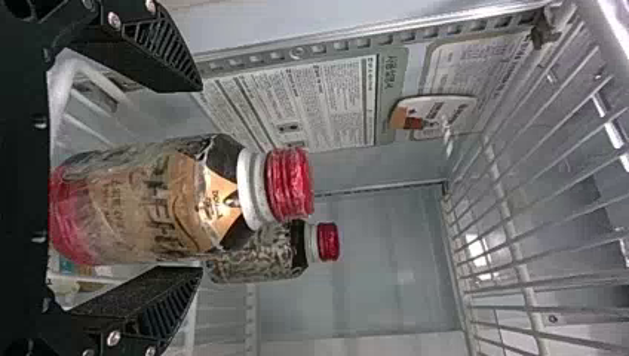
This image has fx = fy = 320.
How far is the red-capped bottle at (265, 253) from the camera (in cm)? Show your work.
Actual size: about 12.6 cm
Opposite edges: (207, 265), (338, 240)
Size in the image = sqrt((338 - 207)^2 + (265 - 240)^2) = 133 px
Distance from the camera = focal length * actual size / size in the image = 320 * 12.6 / 133 = 30.3 cm
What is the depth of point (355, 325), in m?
0.427
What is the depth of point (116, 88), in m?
0.216
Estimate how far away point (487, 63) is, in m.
0.230
